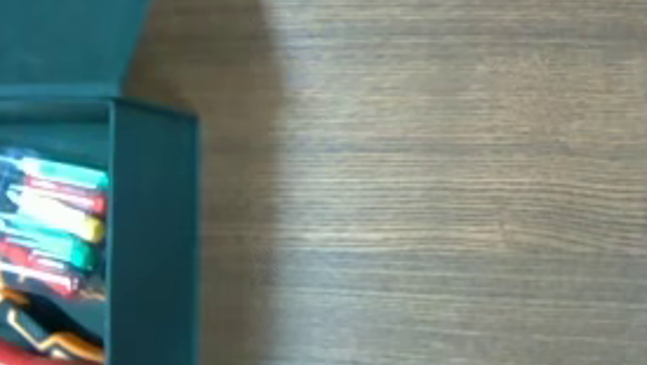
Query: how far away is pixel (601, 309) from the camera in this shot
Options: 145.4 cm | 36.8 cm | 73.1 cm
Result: 36.8 cm
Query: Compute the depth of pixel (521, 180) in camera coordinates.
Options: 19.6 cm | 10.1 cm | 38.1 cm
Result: 38.1 cm
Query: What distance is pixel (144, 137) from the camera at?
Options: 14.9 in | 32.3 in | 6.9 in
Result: 14.9 in
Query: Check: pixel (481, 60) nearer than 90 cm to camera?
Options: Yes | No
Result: Yes
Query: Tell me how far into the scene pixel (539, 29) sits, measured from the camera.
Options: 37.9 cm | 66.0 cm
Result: 37.9 cm
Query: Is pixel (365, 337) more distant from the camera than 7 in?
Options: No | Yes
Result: Yes
